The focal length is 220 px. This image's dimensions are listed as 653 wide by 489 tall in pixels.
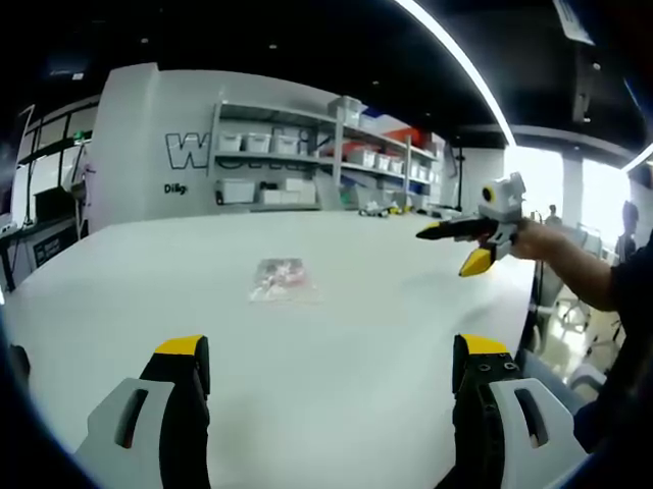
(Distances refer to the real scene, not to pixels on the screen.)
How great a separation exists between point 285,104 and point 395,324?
3243 millimetres

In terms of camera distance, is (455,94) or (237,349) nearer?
(237,349)

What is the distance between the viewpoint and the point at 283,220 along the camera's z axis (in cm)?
92.1

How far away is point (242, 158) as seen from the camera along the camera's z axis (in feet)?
7.90

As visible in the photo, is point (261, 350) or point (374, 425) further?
point (261, 350)

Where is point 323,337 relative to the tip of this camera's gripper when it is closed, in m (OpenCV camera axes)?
(-0.005, 0.045, 0.082)

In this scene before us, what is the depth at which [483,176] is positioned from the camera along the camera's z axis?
4.04m

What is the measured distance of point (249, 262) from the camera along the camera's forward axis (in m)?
0.40

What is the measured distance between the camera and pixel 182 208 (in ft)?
7.00

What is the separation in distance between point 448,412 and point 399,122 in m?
4.73

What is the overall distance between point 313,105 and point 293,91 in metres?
0.40

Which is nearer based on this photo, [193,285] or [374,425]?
[374,425]

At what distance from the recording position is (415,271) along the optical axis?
1.312 feet

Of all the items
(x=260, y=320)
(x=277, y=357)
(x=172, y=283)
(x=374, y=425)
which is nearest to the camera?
(x=374, y=425)

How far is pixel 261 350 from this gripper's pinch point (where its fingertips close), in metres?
0.10

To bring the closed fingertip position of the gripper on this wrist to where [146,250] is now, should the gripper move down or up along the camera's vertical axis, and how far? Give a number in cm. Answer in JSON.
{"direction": "up", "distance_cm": 3.6}

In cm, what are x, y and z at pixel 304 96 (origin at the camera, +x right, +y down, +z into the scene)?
(-40.3, -226.1, 270.1)

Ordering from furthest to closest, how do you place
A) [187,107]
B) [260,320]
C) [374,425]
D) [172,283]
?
[187,107] → [172,283] → [260,320] → [374,425]

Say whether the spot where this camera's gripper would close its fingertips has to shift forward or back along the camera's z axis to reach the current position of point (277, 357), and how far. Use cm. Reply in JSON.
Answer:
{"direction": "forward", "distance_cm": 4.7}

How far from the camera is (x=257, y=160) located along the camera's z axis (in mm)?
2498

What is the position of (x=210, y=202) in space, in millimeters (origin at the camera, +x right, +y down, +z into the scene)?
(-1421, -502, 2232)

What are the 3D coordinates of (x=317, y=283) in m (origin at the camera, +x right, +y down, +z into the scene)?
(-0.021, 0.061, 0.331)

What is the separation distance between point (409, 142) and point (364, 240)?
351.2 cm

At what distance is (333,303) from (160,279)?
0.29 metres

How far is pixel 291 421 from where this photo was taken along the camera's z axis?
4.25 inches

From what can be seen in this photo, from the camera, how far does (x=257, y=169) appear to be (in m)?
2.61

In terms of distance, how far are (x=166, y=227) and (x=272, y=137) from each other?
1993 mm
